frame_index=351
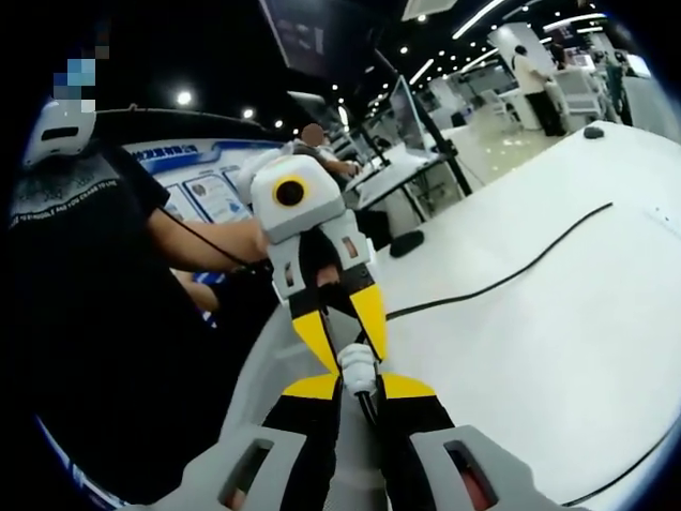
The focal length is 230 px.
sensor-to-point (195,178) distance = 1.800 metres
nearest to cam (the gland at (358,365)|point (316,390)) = point (316,390)
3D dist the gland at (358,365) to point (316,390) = 0.035 metres
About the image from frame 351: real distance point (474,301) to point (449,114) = 5.191 metres
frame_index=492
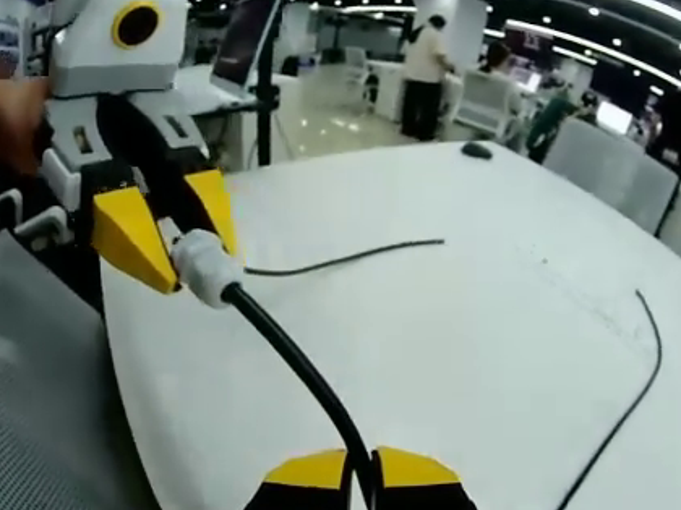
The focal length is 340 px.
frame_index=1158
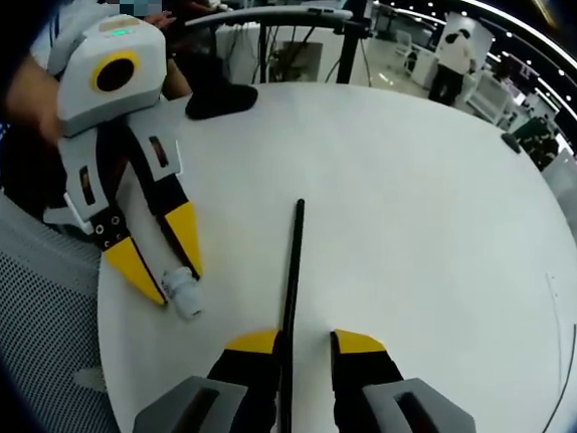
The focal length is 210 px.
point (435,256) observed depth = 0.153 metres
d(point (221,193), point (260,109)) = 0.154 metres
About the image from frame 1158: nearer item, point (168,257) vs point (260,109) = point (168,257)
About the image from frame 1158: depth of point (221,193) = 0.178 metres
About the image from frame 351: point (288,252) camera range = 0.181 metres
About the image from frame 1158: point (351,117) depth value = 0.267 metres
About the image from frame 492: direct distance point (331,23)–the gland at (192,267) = 6.367 metres
